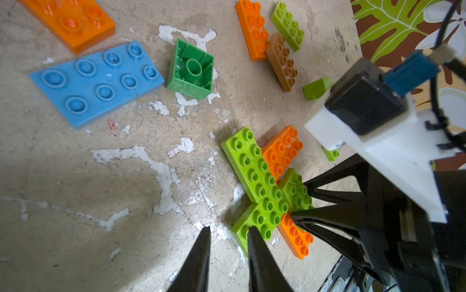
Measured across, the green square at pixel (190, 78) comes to 3.4 cm.
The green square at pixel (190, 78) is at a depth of 13.0 cm.
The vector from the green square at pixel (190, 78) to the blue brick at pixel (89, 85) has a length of 6.4 cm.
